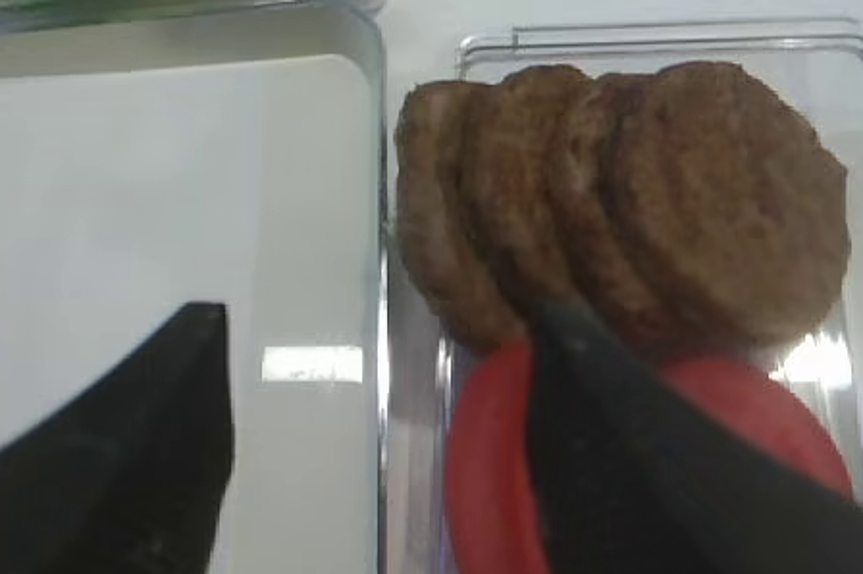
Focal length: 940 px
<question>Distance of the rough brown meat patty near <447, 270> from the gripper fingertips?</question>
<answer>142 millimeters.</answer>
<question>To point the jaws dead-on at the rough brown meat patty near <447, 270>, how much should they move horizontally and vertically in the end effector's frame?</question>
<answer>Right: 19 millimeters; down: 52 millimeters.</answer>
